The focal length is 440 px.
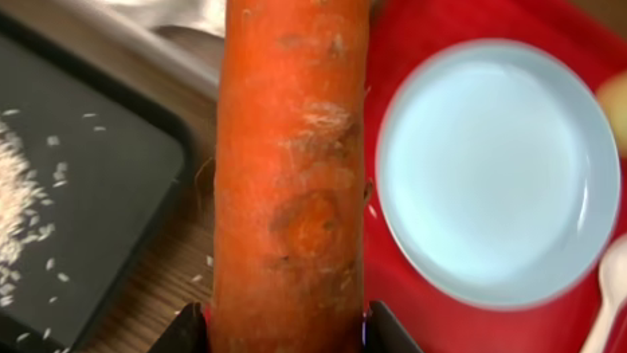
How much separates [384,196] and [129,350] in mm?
196

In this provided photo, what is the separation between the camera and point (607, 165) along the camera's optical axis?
0.327 m

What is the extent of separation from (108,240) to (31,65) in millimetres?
124

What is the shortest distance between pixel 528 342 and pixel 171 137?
0.963 feet

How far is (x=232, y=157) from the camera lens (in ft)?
0.264

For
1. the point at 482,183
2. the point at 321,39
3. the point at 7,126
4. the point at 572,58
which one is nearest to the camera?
the point at 321,39

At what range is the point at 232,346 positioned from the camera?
79mm

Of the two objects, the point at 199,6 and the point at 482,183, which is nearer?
the point at 199,6

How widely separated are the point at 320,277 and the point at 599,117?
1.077 ft

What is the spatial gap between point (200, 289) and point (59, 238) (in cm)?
9.5

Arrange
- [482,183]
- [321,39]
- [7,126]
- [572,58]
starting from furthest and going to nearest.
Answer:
[572,58], [482,183], [7,126], [321,39]

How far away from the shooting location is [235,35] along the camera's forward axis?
0.082 meters

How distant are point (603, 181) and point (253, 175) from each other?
1.097ft

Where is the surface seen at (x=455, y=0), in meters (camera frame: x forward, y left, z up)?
(0.333, -0.107, 0.133)

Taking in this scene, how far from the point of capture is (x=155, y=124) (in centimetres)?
28.3

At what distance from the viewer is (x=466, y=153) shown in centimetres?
32.3

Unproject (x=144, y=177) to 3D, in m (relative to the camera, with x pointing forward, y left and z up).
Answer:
(0.279, 0.111, -0.001)

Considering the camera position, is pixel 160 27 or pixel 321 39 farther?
pixel 160 27

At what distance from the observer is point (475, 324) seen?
12.50 inches

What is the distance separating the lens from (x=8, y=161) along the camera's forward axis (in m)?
0.262

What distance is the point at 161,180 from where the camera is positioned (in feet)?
0.922

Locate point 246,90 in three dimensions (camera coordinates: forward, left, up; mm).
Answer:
(79, 12, 16)

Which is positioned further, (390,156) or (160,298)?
(390,156)
